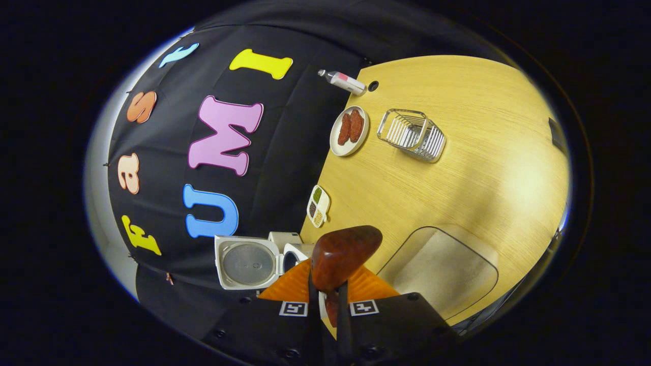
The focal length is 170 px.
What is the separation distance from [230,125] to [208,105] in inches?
6.62

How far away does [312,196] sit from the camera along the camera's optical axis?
695 mm

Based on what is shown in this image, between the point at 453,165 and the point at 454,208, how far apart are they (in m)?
0.091

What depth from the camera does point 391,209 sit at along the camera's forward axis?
1.183 feet

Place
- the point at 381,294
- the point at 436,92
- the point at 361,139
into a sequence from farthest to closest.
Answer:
the point at 361,139
the point at 436,92
the point at 381,294

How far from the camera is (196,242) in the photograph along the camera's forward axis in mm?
637

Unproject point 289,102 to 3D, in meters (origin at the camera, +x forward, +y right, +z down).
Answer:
(0.625, -0.171, -0.427)

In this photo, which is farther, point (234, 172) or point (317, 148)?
point (317, 148)

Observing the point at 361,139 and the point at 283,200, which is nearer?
the point at 361,139

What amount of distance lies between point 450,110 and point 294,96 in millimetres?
632

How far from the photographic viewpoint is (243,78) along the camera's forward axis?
0.492 m

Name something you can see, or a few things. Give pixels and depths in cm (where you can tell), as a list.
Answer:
- wire chopstick holder (412, 134)
- plate (349, 130): 53.4 cm

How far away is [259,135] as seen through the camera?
63.3cm

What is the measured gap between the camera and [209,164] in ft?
1.899

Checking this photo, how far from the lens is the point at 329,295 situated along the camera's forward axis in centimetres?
8.6

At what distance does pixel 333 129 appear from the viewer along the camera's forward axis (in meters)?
0.594

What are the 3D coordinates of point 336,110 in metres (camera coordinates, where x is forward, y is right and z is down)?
(0.722, 0.045, -0.428)

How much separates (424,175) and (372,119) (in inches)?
10.94
